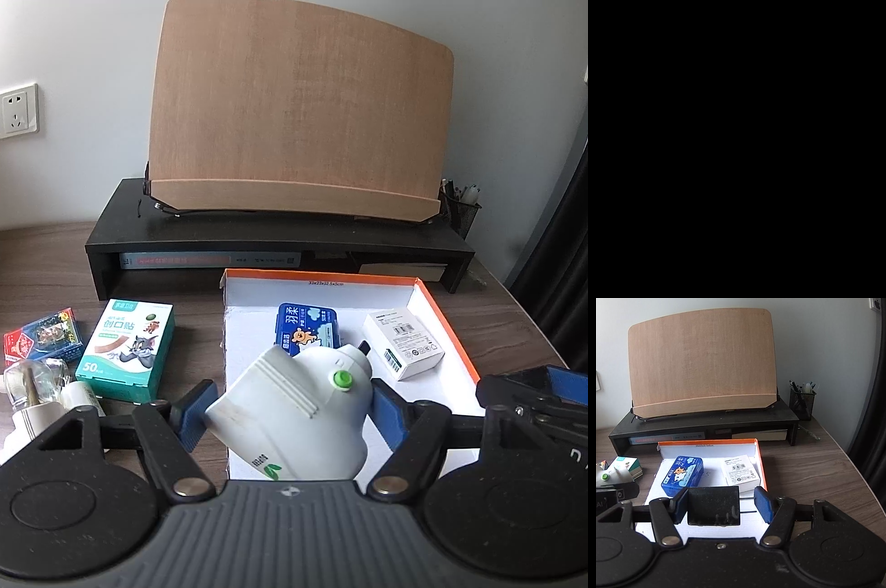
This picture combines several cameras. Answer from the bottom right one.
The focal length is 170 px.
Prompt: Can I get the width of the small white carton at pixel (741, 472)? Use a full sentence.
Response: Width-wise, the small white carton at pixel (741, 472) comes in at 0.058 m.

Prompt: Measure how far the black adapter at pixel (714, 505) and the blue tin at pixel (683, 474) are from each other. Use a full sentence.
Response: In the real scene, the black adapter at pixel (714, 505) and the blue tin at pixel (683, 474) are separated by 0.205 m, point to point.

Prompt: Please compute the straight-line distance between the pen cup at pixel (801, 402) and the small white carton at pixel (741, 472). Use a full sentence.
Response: The 3D distance between the pen cup at pixel (801, 402) and the small white carton at pixel (741, 472) comes to 0.332 m.

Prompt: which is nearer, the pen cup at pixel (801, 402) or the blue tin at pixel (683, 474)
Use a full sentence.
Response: Looking at the pen cup at pixel (801, 402) and the blue tin at pixel (683, 474), what sits nearer the lens is the blue tin.

